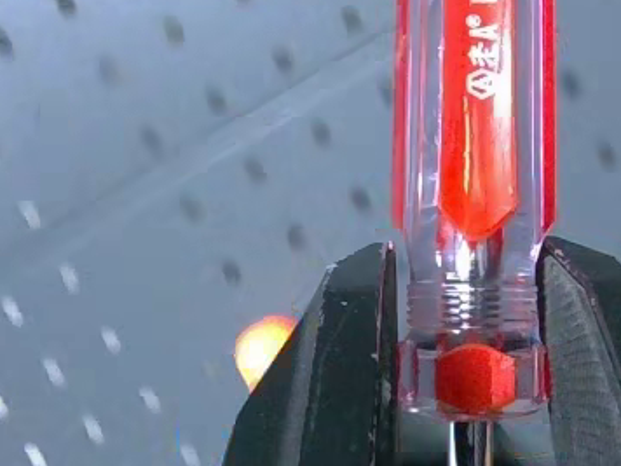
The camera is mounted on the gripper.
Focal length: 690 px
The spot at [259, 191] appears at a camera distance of 246 millimeters.
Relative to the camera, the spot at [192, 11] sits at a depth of 237 millimeters.
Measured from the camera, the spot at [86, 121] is 250 millimeters away.
